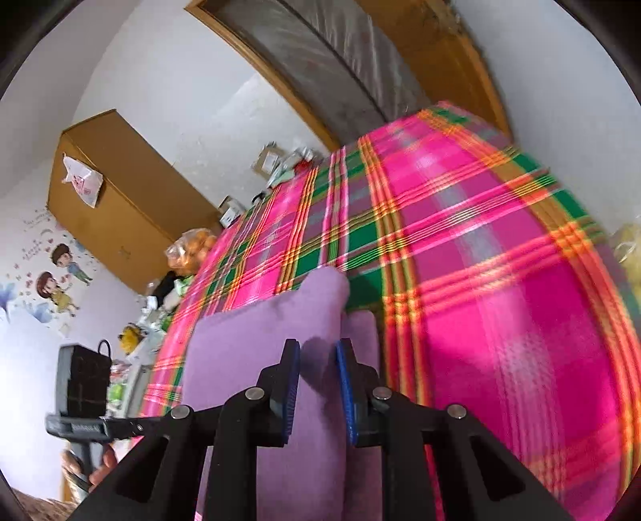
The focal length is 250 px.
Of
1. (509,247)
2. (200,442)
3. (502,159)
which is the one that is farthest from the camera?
(502,159)

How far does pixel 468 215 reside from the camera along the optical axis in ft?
0.588

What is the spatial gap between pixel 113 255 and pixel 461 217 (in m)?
2.028

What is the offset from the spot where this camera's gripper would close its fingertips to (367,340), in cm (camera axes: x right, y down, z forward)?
(3.1, 0.3, 2.8)

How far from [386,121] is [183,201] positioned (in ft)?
5.151

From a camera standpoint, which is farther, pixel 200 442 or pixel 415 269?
pixel 415 269

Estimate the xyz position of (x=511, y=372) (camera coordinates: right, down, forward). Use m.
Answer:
(0.105, 0.049, 0.096)

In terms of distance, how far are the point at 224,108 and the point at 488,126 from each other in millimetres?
1577

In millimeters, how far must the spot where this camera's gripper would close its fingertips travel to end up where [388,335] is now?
61

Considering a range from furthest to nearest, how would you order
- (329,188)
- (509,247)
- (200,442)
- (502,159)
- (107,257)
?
(107,257) > (329,188) > (502,159) > (509,247) > (200,442)

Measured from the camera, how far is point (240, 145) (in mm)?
1413

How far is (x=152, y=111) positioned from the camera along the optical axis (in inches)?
45.09

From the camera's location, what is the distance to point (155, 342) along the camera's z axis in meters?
1.081

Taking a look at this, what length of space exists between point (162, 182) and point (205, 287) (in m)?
1.370

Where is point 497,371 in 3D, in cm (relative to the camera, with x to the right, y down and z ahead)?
(9.9, 5.0, 10.2)

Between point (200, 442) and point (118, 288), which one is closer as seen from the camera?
point (200, 442)

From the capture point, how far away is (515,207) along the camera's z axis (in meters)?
0.147

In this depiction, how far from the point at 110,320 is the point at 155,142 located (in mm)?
1401

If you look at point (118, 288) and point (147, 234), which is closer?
point (147, 234)

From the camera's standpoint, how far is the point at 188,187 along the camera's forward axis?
156.6 centimetres

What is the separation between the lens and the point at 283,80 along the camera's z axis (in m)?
1.139

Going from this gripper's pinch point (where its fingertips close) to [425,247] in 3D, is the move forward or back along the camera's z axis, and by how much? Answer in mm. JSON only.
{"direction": "forward", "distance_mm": 63}

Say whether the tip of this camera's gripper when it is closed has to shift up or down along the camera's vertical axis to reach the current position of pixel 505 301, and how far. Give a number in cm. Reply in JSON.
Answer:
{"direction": "up", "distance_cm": 2.4}

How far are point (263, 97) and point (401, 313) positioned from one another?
5.197 feet

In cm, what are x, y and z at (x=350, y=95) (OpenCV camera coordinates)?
(22.8, -130.3, 136.2)

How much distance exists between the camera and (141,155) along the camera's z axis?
4.037 feet

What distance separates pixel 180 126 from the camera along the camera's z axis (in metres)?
1.273
